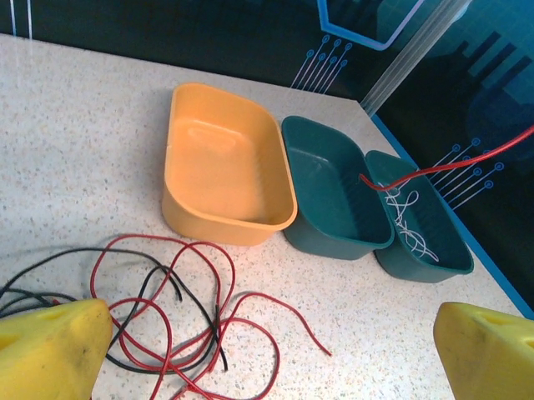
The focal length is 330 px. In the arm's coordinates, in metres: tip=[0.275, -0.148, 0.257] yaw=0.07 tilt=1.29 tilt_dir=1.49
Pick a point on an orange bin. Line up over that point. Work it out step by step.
Orange bin: at (229, 192)
Where the gripper would land: below the picture
Gap right in the picture ≈ 0.048 m
Gap up in the picture ≈ 0.286 m
Picture right, in the arm's axes = (cos(yaw), sin(yaw)) = (cos(0.07), sin(0.07)) = (0.998, 0.070)
Picture up, in the arm's axes = (-sin(yaw), cos(yaw)) = (-0.070, 0.998)
Move = gap right · picture right + gap up · picture up = 0.048 · (0.998, 0.070) + 0.286 · (-0.070, 0.998) = (0.028, 0.289) m
Target = tip + move = (0.275, -0.148) + (0.028, 0.289) = (0.303, 0.141) m
Distance to move = √(0.028² + 0.289²) = 0.290 m
Lined up to begin with (within 0.02 m)? 0.290 ≥ 0.02, so no
